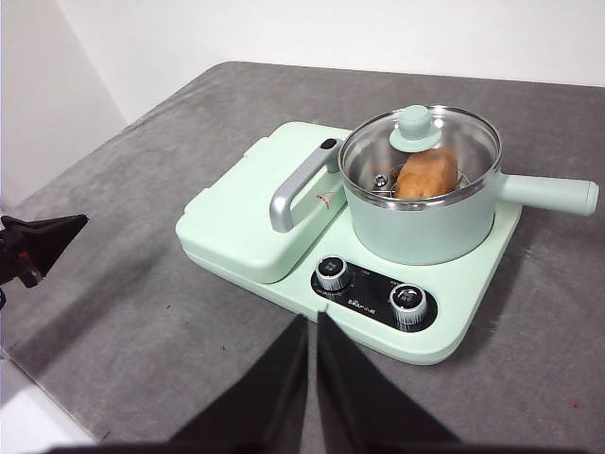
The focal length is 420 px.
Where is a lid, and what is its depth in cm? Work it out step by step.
Position in the image: (418, 142)
Edges: (338, 157), (499, 157)
Apparent size = 499 - 338 = 161 px
Physical size ≈ 15.4 cm
Distance = focal length × physical size / apparent size = 420 × 15.4 / 161 = 40.2 cm
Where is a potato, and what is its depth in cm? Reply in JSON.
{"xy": [425, 176], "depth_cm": 40.9}
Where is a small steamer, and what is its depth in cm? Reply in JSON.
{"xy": [421, 222], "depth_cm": 39.2}
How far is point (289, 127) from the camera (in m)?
0.62
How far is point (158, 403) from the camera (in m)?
0.45
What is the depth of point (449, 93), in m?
0.76
